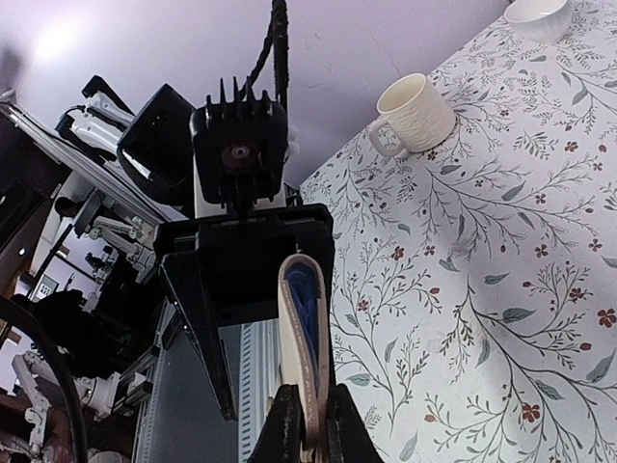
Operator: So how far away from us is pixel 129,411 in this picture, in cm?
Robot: 74.6
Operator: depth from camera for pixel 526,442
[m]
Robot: 0.174
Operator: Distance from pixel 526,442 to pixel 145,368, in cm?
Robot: 91.4
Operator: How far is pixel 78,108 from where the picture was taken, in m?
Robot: 0.337
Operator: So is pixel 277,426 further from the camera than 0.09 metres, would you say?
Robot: No
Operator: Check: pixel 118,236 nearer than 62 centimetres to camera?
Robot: No
